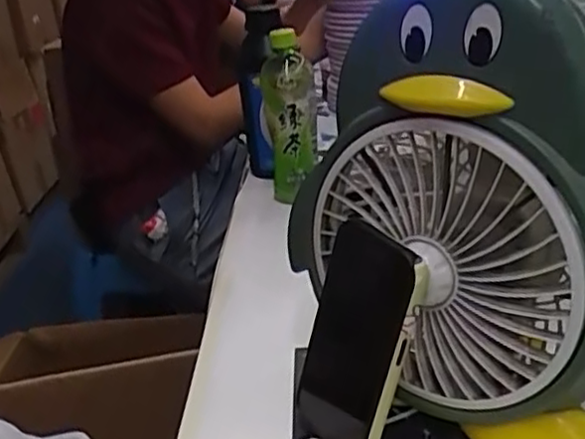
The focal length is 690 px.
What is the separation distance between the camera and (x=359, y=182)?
0.45 meters

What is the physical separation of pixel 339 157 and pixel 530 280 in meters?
0.14

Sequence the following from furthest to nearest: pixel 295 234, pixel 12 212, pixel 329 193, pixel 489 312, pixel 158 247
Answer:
pixel 12 212, pixel 158 247, pixel 295 234, pixel 329 193, pixel 489 312

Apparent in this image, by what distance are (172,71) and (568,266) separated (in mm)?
998

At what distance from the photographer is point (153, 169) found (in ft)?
4.10

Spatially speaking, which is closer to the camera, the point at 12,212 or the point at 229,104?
the point at 229,104

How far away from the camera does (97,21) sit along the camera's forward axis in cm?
124.2

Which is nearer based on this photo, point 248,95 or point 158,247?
point 248,95

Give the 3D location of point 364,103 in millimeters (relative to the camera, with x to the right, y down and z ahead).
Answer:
(45, -73, 433)

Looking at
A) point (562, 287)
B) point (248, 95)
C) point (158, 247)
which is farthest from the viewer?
point (158, 247)

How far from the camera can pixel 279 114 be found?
2.640 feet

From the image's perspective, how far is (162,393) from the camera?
3.167 feet

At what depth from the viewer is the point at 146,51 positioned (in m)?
1.24

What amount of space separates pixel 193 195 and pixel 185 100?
17.5 cm

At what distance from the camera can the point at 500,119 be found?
1.202 ft

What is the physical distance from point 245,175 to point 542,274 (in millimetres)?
602

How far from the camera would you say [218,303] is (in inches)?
26.48

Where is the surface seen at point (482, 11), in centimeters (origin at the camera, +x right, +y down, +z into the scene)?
(9.8, -10.7, 35.4)

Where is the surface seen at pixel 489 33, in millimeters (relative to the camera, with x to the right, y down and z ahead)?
(101, -96, 353)

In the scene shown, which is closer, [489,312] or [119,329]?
[489,312]

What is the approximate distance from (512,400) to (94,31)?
107.1cm

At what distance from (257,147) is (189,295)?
1.547 ft

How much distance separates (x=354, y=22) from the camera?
962 mm
